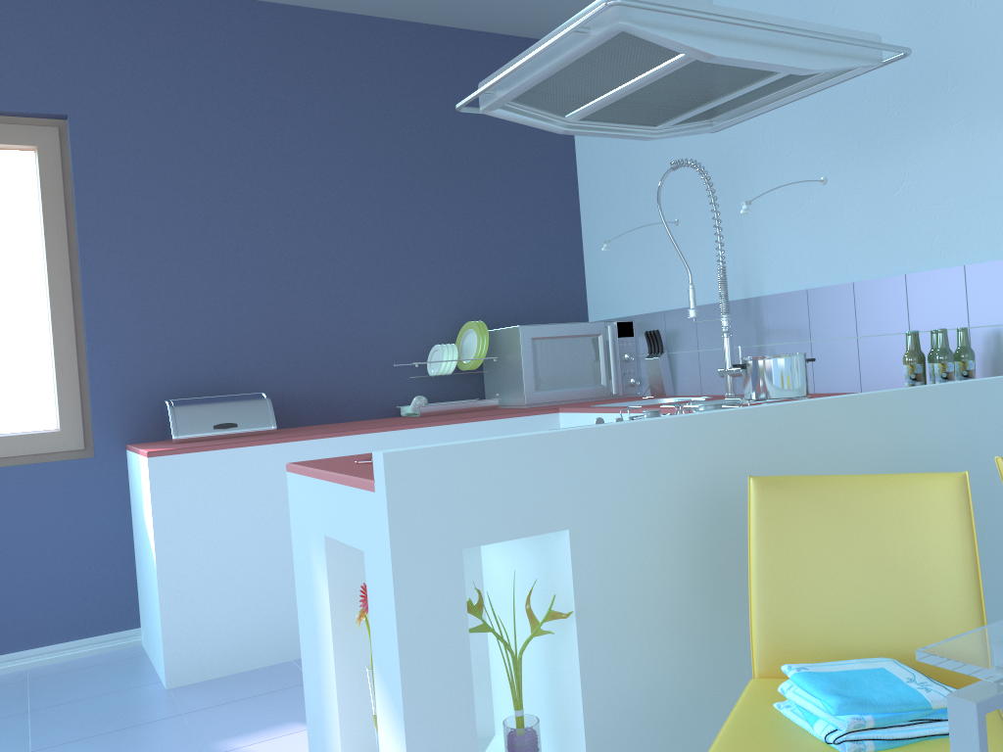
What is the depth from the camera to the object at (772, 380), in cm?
214.6
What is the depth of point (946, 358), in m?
2.379
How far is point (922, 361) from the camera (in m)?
2.506
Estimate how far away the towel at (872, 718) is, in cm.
124.5
